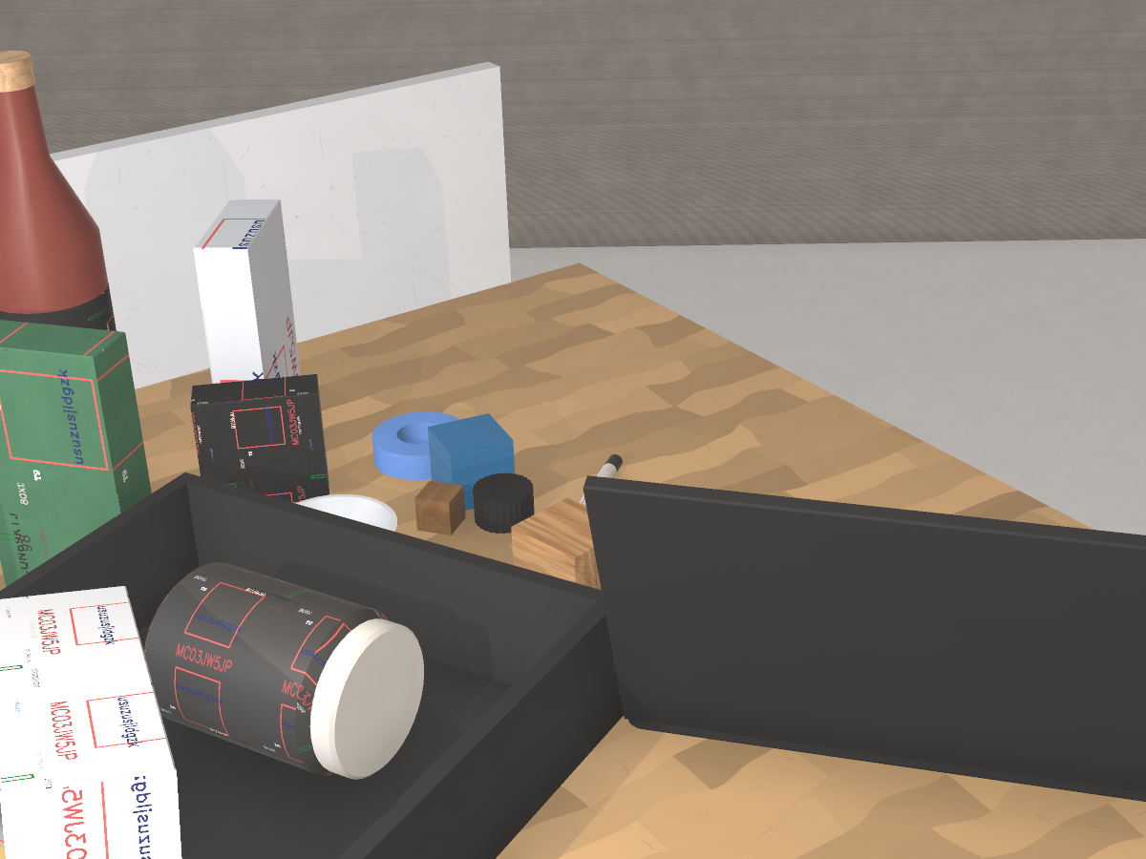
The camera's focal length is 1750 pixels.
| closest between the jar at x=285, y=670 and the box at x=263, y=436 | the jar |
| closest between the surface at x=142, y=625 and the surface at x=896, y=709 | the surface at x=896, y=709 |
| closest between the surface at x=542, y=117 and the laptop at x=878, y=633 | the laptop at x=878, y=633 |
